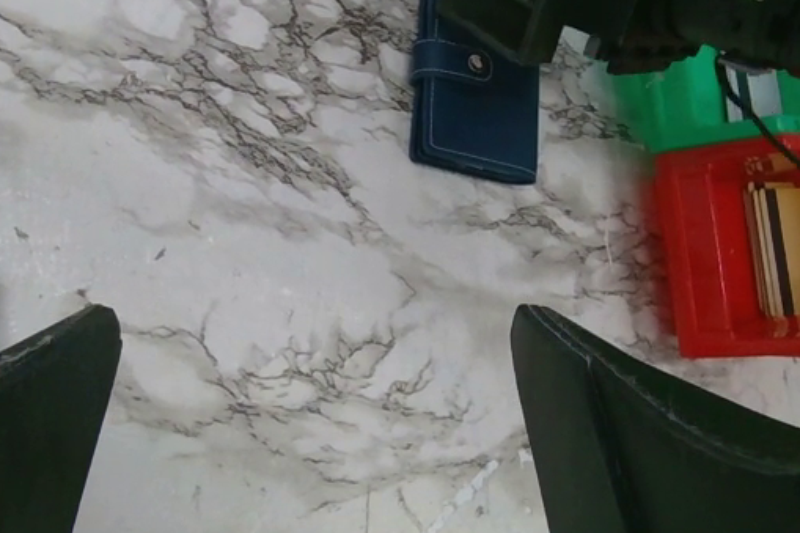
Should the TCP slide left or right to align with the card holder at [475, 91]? right
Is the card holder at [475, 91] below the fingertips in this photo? no
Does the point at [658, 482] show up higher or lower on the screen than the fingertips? lower
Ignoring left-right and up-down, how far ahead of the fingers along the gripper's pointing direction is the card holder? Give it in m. 0.20
